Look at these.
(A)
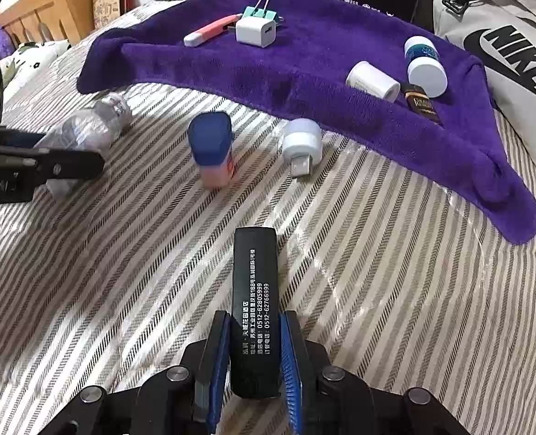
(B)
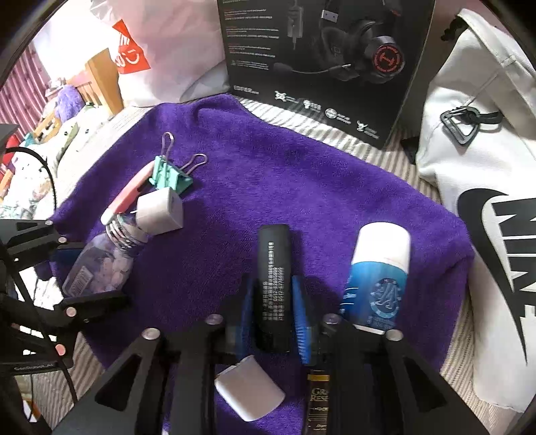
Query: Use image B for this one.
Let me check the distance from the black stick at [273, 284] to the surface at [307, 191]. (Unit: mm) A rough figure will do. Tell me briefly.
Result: Estimated: 77 mm.
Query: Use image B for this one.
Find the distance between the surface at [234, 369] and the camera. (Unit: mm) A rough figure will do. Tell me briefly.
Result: About 84 mm from the camera.
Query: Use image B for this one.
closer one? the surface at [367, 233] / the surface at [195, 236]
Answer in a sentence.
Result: The surface at [367, 233] is closer.
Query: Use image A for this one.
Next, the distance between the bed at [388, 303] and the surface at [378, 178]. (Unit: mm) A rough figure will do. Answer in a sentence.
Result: That's roughly 78 mm.
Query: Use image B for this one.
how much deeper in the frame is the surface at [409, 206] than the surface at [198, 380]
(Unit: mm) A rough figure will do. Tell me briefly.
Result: 74 mm more distance.
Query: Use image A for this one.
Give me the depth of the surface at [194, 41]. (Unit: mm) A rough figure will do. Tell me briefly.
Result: 238 mm.
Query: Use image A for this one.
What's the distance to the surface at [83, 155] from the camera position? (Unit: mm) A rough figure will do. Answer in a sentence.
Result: It's about 144 mm away.
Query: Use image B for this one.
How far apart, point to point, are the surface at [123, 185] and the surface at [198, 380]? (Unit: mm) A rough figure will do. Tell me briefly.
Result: Around 205 mm, point to point.
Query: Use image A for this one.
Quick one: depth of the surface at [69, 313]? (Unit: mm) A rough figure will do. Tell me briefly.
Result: 119 mm.
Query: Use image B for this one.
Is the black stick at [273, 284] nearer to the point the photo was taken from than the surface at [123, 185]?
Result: Yep
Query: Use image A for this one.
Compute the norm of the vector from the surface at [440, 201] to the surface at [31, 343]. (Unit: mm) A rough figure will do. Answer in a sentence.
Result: That's roughly 267 mm.
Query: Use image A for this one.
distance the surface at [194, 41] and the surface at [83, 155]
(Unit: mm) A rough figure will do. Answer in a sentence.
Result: It's about 173 mm.
